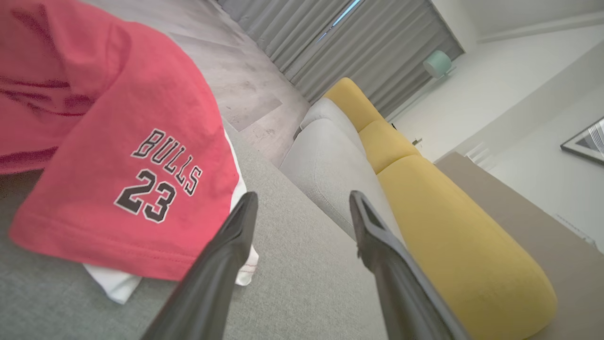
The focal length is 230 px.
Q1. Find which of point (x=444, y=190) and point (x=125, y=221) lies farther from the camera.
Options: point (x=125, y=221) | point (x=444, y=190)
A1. point (x=444, y=190)

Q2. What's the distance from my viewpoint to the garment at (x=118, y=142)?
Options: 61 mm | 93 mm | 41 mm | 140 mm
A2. 140 mm

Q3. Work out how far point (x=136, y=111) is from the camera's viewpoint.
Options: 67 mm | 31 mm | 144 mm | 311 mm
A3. 144 mm

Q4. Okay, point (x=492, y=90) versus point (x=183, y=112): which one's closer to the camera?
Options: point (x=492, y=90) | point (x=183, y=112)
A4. point (x=183, y=112)

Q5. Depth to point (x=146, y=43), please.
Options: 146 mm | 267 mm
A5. 146 mm

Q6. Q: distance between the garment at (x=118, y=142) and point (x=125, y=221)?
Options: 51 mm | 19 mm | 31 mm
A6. 51 mm

